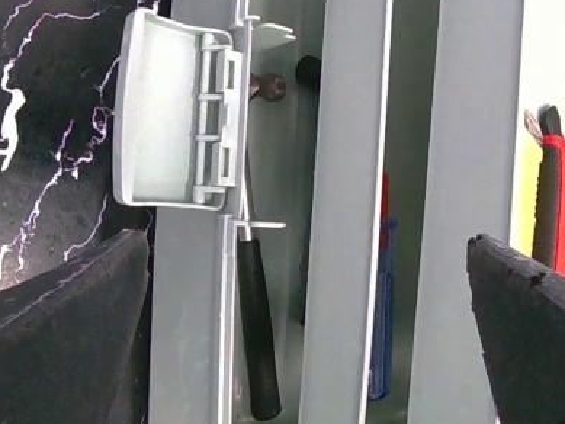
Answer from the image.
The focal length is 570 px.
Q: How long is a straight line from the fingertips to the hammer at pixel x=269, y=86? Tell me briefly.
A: 26.6 centimeters from the fingertips.
